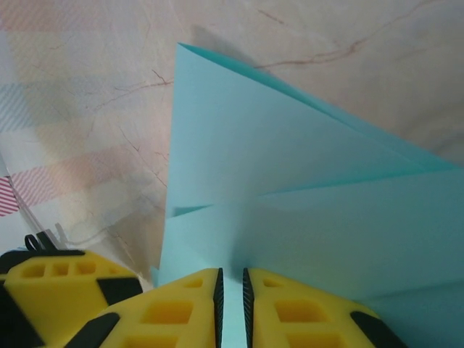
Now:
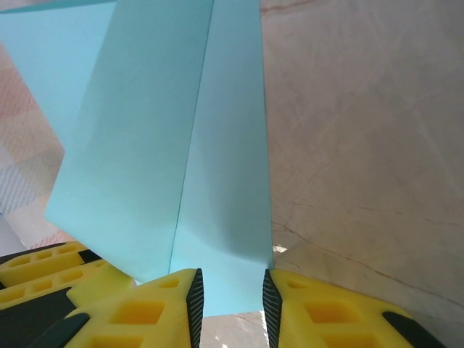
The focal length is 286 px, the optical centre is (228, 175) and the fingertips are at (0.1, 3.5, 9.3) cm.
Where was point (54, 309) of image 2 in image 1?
out of view
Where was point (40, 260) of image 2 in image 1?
[57, 277]
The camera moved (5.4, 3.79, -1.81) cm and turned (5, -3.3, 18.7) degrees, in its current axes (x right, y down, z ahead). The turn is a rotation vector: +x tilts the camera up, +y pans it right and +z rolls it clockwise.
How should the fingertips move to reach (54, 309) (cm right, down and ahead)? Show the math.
In image 1: out of view, so can't triangulate
Estimated depth ~ 12.1 cm
Right of the camera ~ -7.5 cm
Down from the camera ~ 5.8 cm
From the fingertips = (right, down, depth) - fingertips = (-7.5, 5.8, 12.1) - (0.1, 3.5, 9.3) = (-7.6, 2.3, 2.8) cm
Is that point where the fingertips would close? no
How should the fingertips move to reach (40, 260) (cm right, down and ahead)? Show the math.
In image 1: (57, 277)
Lens distortion: small
Corrected for the turn = (57, 277) rotated by (-5, 3.3, -18.7) degrees = (117, 351)
Shift in y = 351 - 260 = 91 px
Pixels from centre = 351 - 175 = 176 px
Depth = (focal length * move down - pixels from centre * move ahead) / shift = (286 * 3.79 - 176 * (-1.81)) / 91 = (1083.94 - (-318.56)) / 91 = 1402.5 / 91 = 15.4 cm
Right of the camera = (x - centre x) * depth / focal length = (40 - 228) * 15.4 / 286 = -10.1 cm
Down from the camera = (y - centre y) * depth / focal length = (260 - 175) * 15.4 / 286 = 4.6 cm
From the fingertips = (right, down, depth) - fingertips = (-10.1, 4.6, 15.4) - (0.1, 3.5, 9.3) = (-10.2, 1.1, 6.1) cm
Is that point where the fingertips would close? no
